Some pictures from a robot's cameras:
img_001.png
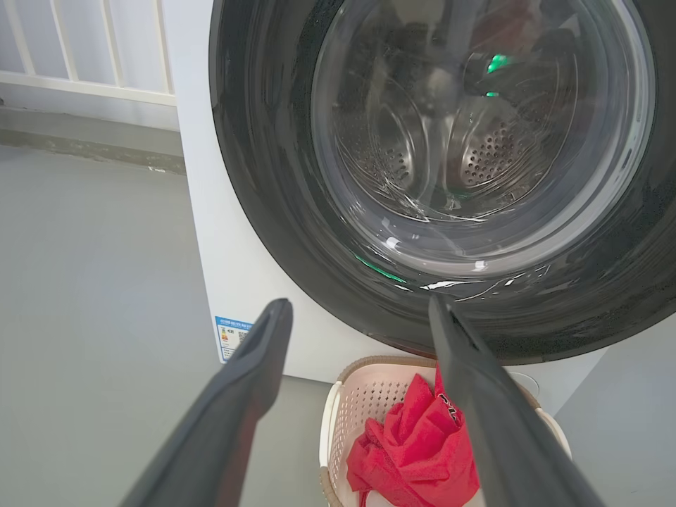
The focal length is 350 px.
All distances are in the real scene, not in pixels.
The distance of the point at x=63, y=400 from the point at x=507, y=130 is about 64.6 cm.
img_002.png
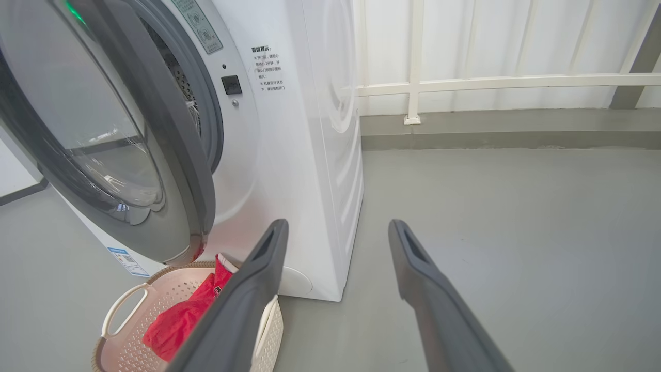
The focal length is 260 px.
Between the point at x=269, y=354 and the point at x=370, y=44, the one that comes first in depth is the point at x=269, y=354.
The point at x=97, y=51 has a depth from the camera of 16.9 cm.
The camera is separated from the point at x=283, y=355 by 42.2 cm.
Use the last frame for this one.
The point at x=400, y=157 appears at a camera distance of 87.9 cm.
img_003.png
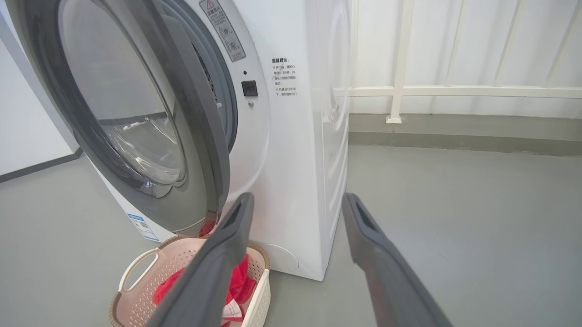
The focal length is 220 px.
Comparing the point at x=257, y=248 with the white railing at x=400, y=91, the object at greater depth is the white railing at x=400, y=91.
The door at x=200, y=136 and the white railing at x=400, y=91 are 81.8 cm apart.
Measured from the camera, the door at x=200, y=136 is 21.3 cm away.
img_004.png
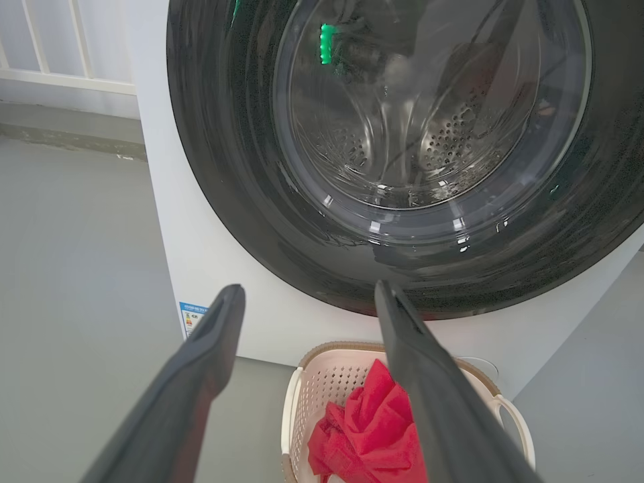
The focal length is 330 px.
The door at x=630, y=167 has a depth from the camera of 27.1 cm.
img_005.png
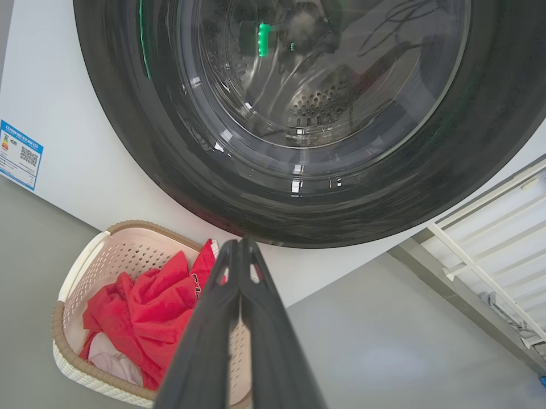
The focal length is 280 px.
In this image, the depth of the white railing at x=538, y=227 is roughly 101.1 cm.
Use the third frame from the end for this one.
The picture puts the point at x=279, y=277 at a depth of 49.6 cm.
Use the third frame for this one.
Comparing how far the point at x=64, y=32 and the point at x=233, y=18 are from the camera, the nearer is the point at x=233, y=18.
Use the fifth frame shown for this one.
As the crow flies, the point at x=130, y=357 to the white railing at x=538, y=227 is 129.7 cm.
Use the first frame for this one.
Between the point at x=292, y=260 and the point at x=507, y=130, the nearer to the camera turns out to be the point at x=507, y=130.
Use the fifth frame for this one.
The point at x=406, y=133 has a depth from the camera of 31.6 cm.
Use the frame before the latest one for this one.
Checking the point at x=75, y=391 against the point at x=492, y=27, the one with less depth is the point at x=492, y=27.
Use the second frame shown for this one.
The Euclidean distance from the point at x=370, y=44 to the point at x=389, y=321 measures 81.5 cm.
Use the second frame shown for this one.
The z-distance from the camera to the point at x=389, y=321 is 44.4 cm.
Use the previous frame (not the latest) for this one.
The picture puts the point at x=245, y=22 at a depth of 25.7 cm.
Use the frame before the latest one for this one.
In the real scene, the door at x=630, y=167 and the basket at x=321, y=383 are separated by 41.2 cm, point to point.
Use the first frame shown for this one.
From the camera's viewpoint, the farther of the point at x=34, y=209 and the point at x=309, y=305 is the point at x=34, y=209.
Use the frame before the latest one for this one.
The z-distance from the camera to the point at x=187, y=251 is 42.2 cm.
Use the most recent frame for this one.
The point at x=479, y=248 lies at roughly 109.7 cm from the camera.
